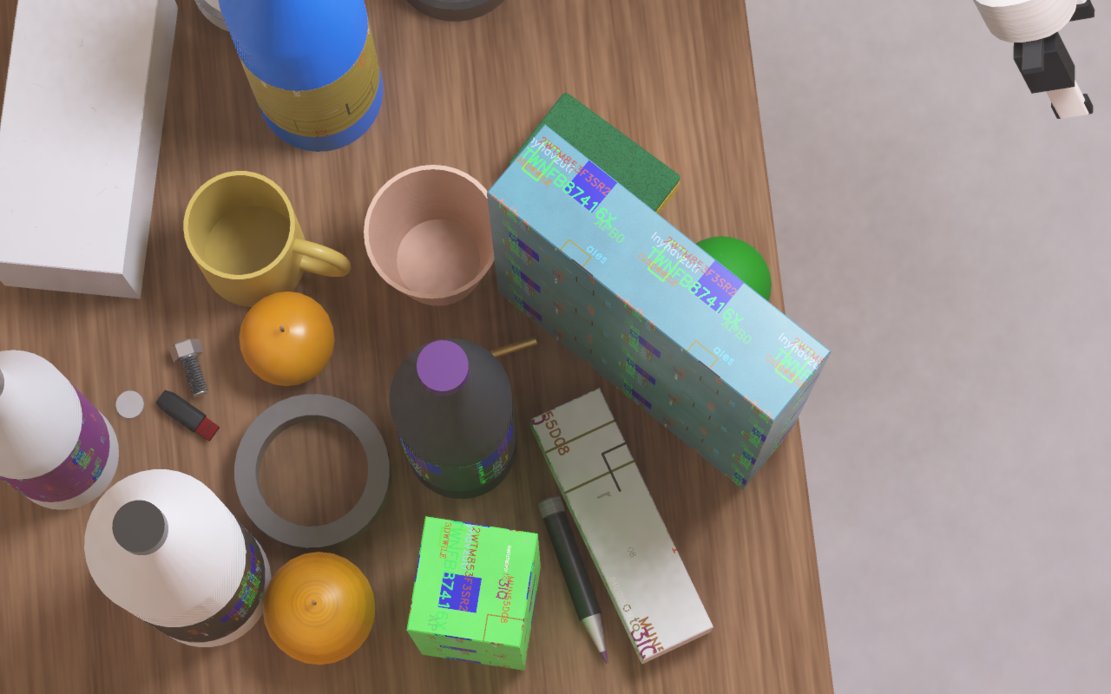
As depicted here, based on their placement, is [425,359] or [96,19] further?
[96,19]

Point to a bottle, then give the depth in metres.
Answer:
[176,558], 1.655 metres

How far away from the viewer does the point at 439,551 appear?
1.738 meters

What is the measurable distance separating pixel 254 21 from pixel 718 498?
1.530ft

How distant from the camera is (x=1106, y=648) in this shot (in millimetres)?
2622

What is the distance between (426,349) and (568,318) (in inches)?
8.57

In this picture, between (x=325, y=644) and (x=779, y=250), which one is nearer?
(x=325, y=644)

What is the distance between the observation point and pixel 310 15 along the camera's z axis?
173.1 cm

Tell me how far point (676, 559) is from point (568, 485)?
0.087 meters

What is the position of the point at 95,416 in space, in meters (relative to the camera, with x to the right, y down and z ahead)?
(-0.300, 0.046, 1.859)

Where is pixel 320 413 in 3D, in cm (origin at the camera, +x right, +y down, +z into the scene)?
(-15.9, 4.5, 192.3)

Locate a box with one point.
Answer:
(648, 308)

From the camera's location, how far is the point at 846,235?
2695mm

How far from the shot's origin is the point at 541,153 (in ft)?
5.508

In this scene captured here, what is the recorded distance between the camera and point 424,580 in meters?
1.735

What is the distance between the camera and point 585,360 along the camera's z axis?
1.943 metres

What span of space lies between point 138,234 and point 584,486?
348 millimetres

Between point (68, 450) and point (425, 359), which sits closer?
point (425, 359)

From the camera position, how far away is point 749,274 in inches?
74.80
